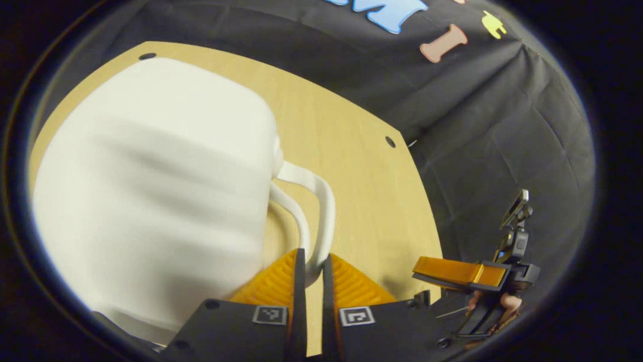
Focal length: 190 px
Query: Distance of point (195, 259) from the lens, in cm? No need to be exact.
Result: 8 cm
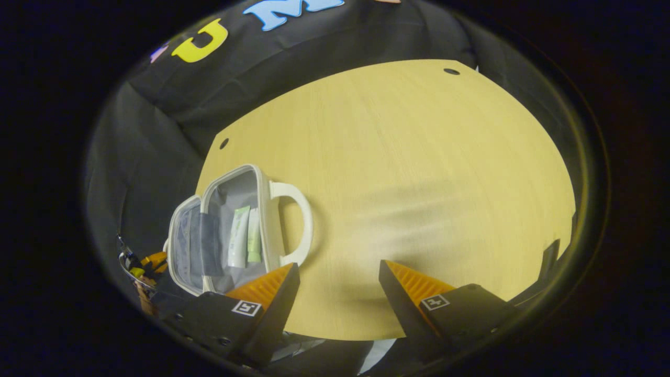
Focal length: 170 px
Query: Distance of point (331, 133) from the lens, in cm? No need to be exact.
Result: 34 cm
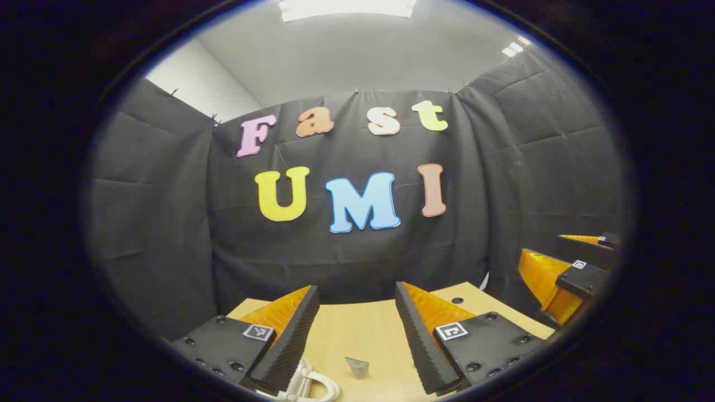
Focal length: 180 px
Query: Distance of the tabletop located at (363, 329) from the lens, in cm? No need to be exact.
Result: 55 cm
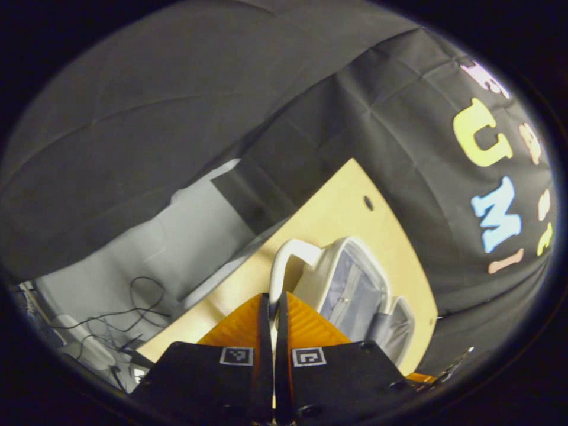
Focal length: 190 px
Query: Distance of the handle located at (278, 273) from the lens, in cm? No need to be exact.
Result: 14 cm
